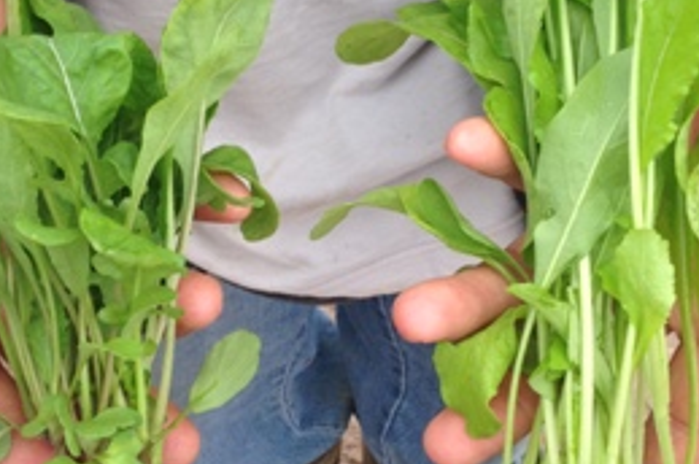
Operator: Could you tell me how far apart the blue jeans @ (319,397) and the spot at (71,290) really are? A rough figure will do. Tell me briefly.
Robot: Around 0.3 m, point to point.
Operator: Could you tell me how far apart the spot at (217,14) and the spot at (357,244) really are? A rough figure will do. Tell me briefly.
Robot: Around 0.3 m, point to point.
Operator: depth of the blue jeans @ (319,397)
A rough figure will do. Tell me briefly.
Robot: Maybe 1.4 m.
Operator: When you look at this photo, can you tell me which of the two, the spot at (217,14) or the spot at (241,263), is positioned farther away from the camera that took it? Tell me briefly.
Robot: The spot at (241,263).
Operator: How far into the scene is the spot at (357,244), counting from the camera? A rough figure will do. Tell me briefly.
Robot: 1.2 m, roughly.
Operator: What's the depth to the spot at (71,290)? A rough figure will do. Answer in a sentence.
Robot: It's about 1.1 m away.
